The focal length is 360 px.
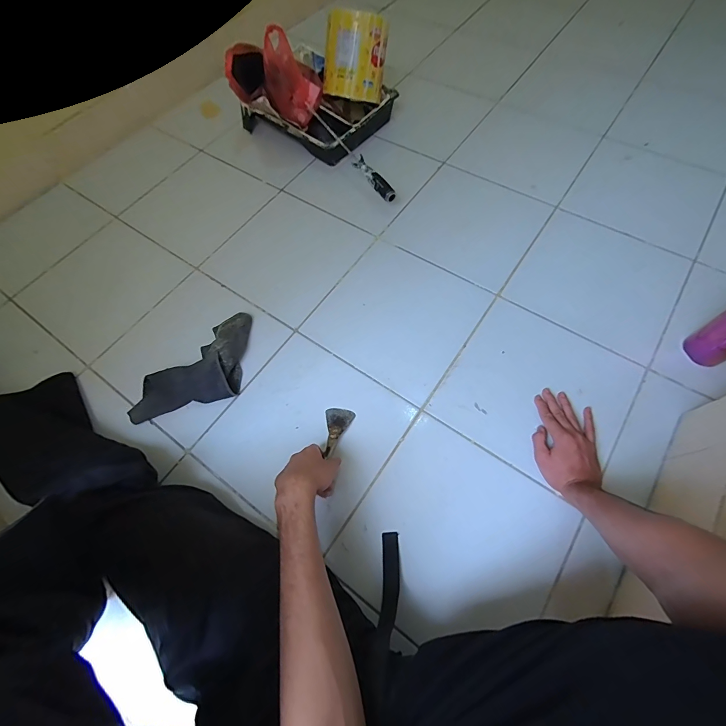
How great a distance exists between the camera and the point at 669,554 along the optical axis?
12.05 inches

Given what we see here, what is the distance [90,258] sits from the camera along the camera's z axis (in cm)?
86.3

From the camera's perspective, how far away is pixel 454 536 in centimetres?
58.0

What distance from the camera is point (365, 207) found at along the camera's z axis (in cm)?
87.3

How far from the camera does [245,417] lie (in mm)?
675

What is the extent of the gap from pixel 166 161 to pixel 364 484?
100.7cm

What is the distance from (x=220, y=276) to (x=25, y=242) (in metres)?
0.526

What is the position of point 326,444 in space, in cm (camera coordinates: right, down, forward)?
(-6.4, 14.2, 62.6)

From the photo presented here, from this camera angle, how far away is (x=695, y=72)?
3.281 feet

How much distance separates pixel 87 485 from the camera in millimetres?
503

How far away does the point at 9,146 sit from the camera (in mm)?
856

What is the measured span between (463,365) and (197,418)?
0.509 metres

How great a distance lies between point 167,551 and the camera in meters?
0.465

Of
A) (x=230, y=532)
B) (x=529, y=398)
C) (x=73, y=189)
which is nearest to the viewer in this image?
(x=230, y=532)

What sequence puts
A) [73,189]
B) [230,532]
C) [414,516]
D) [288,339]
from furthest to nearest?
[73,189]
[288,339]
[414,516]
[230,532]

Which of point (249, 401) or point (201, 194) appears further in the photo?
point (201, 194)

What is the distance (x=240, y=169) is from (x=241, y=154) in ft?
0.200

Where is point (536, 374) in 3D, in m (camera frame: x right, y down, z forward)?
(0.320, 0.021, 0.667)

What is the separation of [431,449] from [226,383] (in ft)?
1.280

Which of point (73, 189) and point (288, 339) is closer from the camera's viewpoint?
point (288, 339)

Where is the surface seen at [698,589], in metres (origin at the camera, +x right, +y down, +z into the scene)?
(0.245, 0.166, 0.265)

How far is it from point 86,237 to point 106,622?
844 millimetres

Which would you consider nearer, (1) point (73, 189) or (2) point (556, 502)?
(2) point (556, 502)
